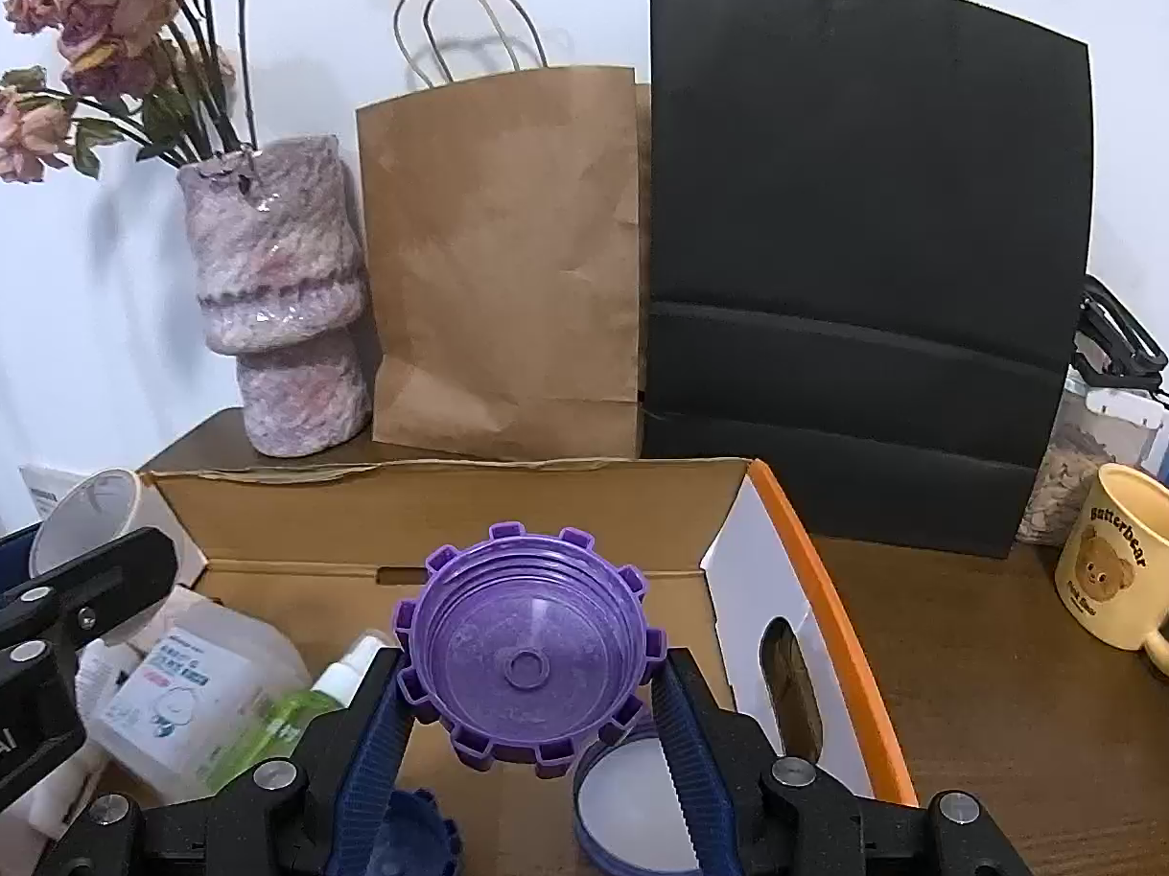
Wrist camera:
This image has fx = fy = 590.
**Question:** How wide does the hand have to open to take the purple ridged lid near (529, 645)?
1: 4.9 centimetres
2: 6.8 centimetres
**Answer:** 1

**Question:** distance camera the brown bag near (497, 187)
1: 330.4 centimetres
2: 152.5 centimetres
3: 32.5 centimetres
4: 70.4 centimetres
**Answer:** 3

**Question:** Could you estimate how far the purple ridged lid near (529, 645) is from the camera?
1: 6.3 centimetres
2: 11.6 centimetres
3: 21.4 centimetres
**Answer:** 2

